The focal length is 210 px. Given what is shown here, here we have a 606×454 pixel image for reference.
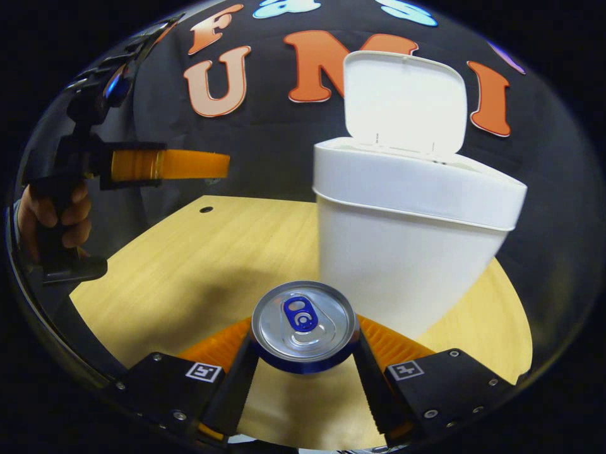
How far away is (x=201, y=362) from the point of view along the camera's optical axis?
70mm

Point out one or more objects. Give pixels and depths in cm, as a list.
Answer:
- pale wooden desktop [199,265]: 43.9 cm
- white bin [411,252]: 15.7 cm
- blue pop can [303,326]: 10.5 cm

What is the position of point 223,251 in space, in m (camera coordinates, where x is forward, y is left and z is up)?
(0.485, 0.203, -0.071)

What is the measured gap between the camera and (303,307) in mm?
114

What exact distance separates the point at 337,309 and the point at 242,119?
2.077 ft

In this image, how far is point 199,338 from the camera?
26.7cm

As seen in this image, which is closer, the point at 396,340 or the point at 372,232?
the point at 396,340

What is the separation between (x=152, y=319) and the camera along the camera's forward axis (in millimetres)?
282

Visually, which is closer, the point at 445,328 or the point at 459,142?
the point at 459,142

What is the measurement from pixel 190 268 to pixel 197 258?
0.038 meters

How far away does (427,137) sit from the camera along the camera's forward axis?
0.236 meters

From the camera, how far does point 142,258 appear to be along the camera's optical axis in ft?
1.472

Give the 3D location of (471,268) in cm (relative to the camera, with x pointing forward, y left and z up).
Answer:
(13.9, -16.3, -4.3)

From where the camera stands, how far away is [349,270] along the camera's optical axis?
0.656ft

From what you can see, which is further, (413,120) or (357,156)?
(413,120)

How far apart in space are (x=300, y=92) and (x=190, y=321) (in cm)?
64.8

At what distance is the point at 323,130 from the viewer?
490 mm

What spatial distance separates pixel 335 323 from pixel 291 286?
1.58 inches
